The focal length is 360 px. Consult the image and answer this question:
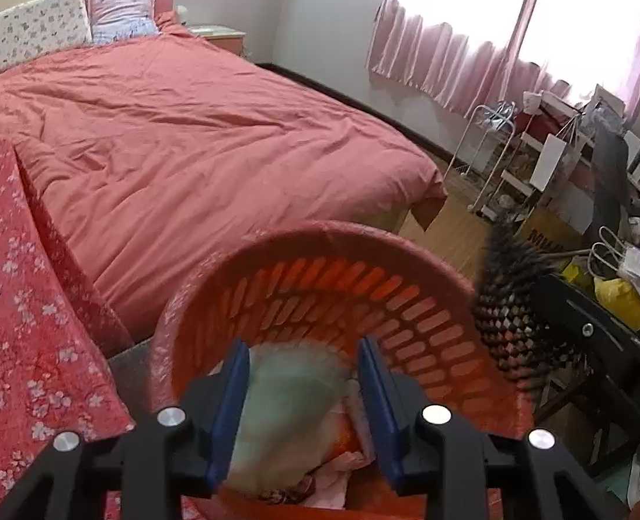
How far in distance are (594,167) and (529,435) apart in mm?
1339

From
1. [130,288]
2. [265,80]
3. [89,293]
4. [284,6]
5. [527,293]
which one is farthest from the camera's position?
[284,6]

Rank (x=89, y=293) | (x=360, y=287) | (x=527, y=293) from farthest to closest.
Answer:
(x=89, y=293) > (x=360, y=287) > (x=527, y=293)

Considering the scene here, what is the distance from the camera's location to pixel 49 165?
622mm

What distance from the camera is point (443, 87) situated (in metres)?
1.990

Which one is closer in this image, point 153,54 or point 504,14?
point 153,54

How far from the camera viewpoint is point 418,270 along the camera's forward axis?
31.2 cm

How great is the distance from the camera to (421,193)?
1082 mm

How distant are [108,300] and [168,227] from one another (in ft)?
0.584

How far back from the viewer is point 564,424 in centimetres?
104.1

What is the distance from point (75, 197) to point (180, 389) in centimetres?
57.4

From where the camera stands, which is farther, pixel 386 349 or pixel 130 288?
pixel 130 288

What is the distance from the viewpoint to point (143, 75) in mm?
1158

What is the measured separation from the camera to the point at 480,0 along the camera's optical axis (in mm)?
1572

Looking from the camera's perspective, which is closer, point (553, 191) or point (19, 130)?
point (19, 130)

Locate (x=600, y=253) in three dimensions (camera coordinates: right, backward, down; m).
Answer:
(0.821, -0.818, -0.020)

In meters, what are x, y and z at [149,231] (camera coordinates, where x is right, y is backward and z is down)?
(-0.299, -0.580, -0.051)

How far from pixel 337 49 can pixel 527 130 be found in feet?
5.251

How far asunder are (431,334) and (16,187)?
1.394ft

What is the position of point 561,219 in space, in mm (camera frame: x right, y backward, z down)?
(1171, -1450, -198)

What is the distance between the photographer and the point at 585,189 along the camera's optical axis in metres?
1.389

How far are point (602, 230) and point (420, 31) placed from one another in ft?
5.779

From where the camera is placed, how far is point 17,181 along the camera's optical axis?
0.250m
